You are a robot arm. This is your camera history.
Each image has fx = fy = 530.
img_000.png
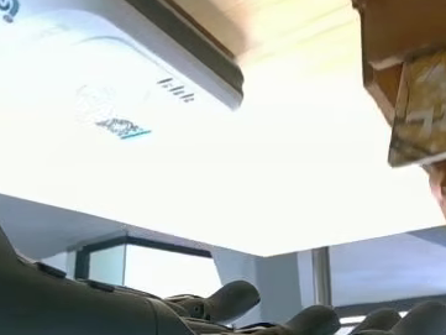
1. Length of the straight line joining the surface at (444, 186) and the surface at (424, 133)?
~6.1 cm
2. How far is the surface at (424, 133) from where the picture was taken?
~10.3 cm
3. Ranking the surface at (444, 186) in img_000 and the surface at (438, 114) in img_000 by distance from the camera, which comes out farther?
The surface at (444, 186) in img_000
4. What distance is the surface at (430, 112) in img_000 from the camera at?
~10.6 cm
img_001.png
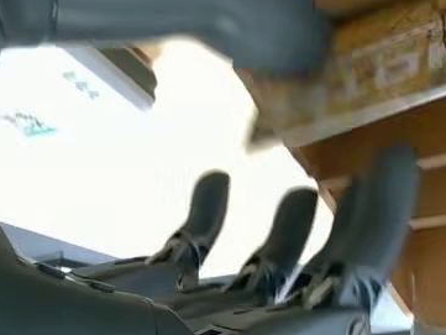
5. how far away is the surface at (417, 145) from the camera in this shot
~14.6 cm
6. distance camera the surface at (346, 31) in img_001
~11.6 cm
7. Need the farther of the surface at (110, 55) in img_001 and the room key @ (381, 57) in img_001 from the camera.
The surface at (110, 55) in img_001
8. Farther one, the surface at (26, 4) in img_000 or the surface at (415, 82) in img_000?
The surface at (26, 4) in img_000
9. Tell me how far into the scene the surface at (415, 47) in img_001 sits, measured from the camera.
~9.9 cm
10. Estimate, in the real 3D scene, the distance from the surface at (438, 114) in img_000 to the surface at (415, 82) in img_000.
~1.5 cm
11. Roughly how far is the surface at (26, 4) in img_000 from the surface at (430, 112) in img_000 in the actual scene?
~15.1 cm
